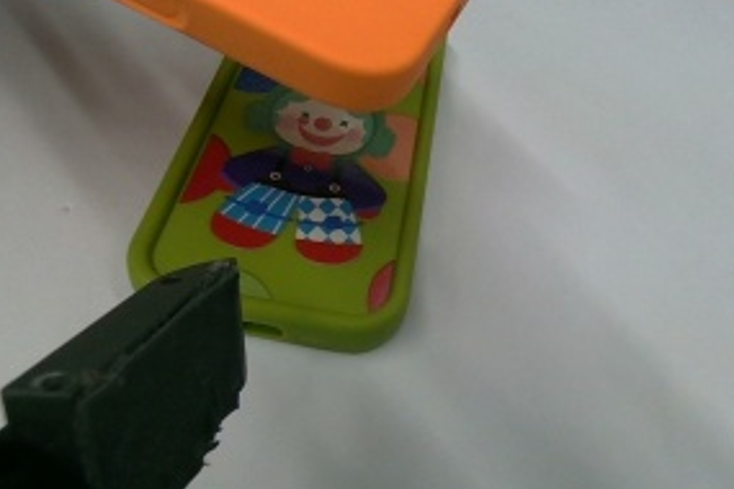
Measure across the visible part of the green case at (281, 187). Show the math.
Real span: about 7.4 cm
Endpoints: (166, 172), (421, 207)
Span in the image = sqrt((421 - 166)^2 + (207 - 172)^2) = 257 px
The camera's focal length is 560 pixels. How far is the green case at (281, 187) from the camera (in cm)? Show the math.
Distance from the camera = focal length * real span / span in the image = 560 * 7.4 / 257 = 16.1 cm
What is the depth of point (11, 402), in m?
0.051
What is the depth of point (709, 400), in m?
0.173
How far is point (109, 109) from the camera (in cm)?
18.3
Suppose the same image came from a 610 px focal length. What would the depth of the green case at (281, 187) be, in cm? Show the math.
Distance from the camera = focal length * real span / span in the image = 610 * 7.4 / 257 = 17.6 cm
